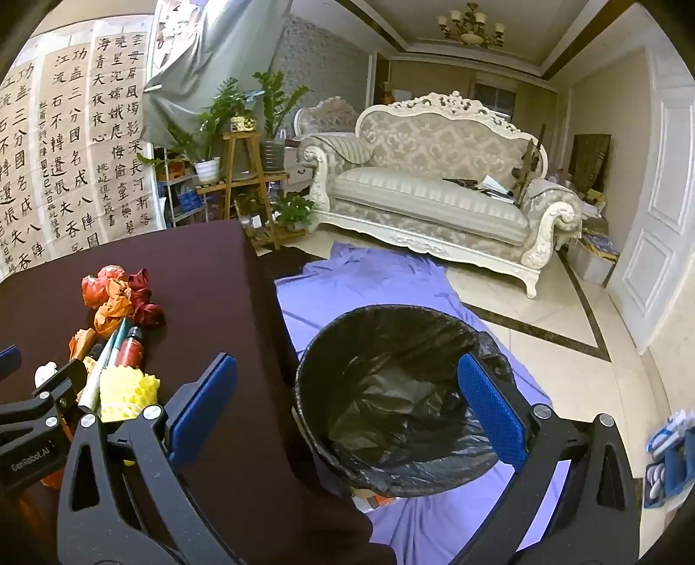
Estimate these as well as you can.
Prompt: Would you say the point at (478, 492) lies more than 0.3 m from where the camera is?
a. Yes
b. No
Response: a.

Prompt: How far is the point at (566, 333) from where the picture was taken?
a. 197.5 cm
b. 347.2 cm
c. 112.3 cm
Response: c.

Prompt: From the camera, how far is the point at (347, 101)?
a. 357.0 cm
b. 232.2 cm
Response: a.

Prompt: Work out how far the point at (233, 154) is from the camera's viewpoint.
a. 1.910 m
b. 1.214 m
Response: b.

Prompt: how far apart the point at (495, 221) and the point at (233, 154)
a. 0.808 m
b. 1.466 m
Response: b.

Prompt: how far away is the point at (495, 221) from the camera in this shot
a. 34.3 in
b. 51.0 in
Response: b.

